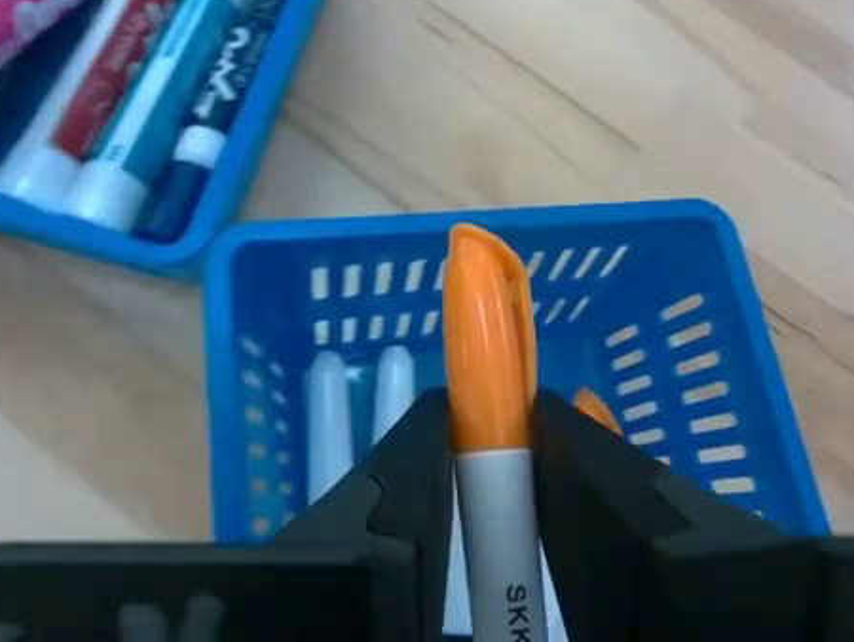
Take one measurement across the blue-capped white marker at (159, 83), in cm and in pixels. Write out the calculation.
Physical size ~ 1.6 cm
Opposite edges: (138, 72), (192, 101)
Size in pixels = sqrt((192 - 138)**2 + (101 - 72)**2) = 61 px
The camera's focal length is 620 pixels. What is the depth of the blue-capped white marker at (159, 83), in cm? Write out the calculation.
Depth = focal length * physical size / size in pixels = 620 * 1.6 / 61 = 16.3 cm
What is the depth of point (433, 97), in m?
0.205
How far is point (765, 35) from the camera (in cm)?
23.9
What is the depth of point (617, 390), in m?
0.175
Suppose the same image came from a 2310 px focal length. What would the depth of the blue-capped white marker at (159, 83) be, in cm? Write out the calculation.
Depth = focal length * physical size / size in pixels = 2310 * 1.6 / 61 = 60.6 cm
